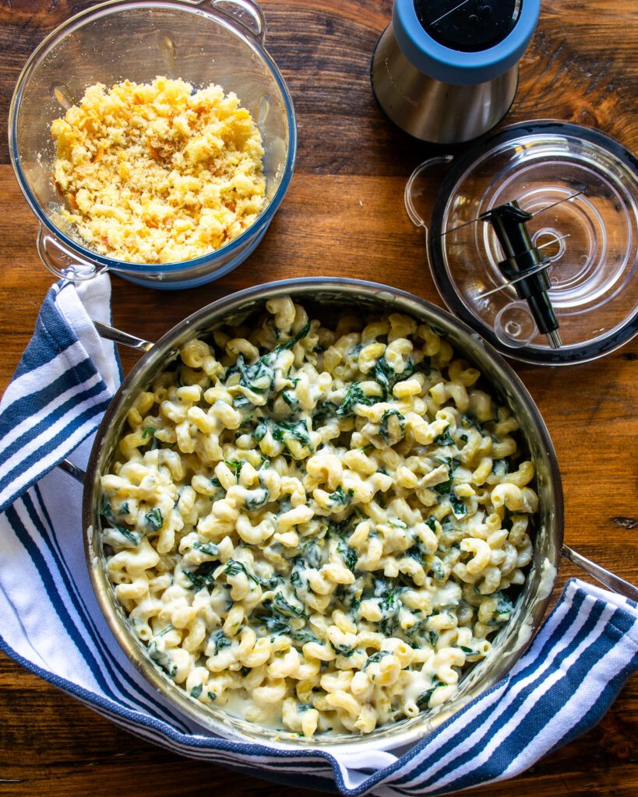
distance from the cavatappi pasta at column 318, row 521 to the surface at column 437, row 565	77 mm
the toasted breadcrumb pile depth value	737 mm
camera-to-cavatappi pasta distance	716 mm
